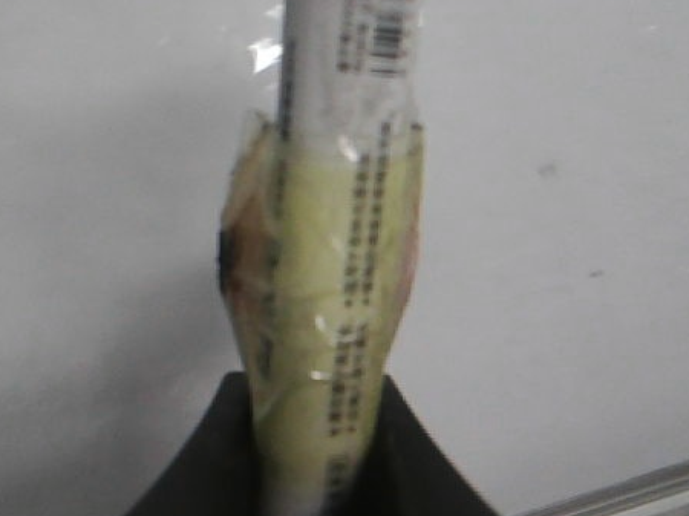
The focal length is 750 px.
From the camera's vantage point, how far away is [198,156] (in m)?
0.17

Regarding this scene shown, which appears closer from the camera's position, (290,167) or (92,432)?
(290,167)

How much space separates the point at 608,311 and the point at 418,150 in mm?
144

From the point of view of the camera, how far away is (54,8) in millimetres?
149

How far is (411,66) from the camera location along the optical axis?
79mm

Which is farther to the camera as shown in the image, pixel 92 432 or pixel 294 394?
pixel 92 432

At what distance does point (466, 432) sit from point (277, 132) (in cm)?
15.1

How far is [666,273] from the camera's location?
0.21 metres

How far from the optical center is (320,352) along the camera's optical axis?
8.5 centimetres

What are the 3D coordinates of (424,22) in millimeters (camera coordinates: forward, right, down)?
(171, 18, -54)

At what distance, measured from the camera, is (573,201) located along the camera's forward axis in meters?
0.20

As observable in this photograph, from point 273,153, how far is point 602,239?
144mm

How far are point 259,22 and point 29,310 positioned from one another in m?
0.08

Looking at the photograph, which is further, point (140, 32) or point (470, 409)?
point (470, 409)

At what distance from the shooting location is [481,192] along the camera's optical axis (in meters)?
0.19

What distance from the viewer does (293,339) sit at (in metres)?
0.09

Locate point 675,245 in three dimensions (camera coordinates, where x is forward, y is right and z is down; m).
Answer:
(0.212, 0.090, -0.004)

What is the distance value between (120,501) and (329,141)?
145 millimetres

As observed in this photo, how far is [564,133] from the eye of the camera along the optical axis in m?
0.19

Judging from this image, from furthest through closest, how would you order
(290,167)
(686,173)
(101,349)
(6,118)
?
1. (686,173)
2. (101,349)
3. (6,118)
4. (290,167)

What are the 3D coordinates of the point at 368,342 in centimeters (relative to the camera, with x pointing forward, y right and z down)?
(8.7, 0.3, 1.0)

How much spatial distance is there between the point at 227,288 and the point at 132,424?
0.10 meters

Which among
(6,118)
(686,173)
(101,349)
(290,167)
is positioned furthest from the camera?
(686,173)
